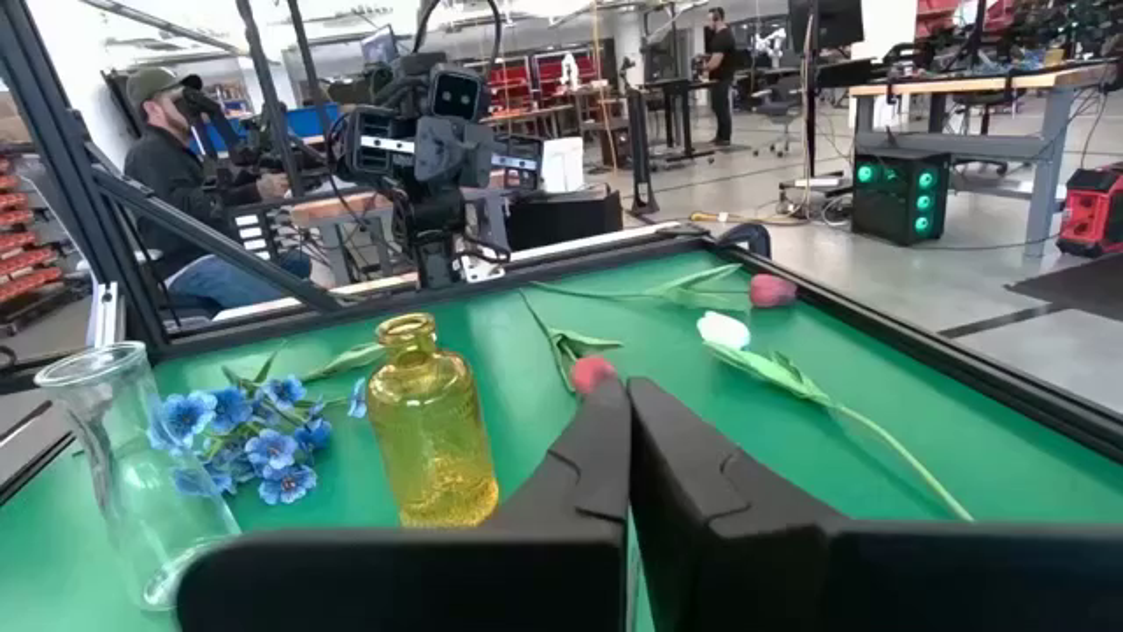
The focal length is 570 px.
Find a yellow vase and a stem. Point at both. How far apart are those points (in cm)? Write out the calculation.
Yellow vase: at (423, 401), depth ≈ 24.8 cm
Stem: at (851, 413), depth ≈ 37.6 cm
Gap in the image plane ≈ 25.7 cm
Depth gap = 37.6 − 24.8 = 12.8 cm
Distance = √(gap in the image plane² + depth gap²) = √(25.7² + 12.8²) = 28.7 cm
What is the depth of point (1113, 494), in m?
0.290
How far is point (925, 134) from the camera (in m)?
3.178
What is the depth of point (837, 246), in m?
3.291
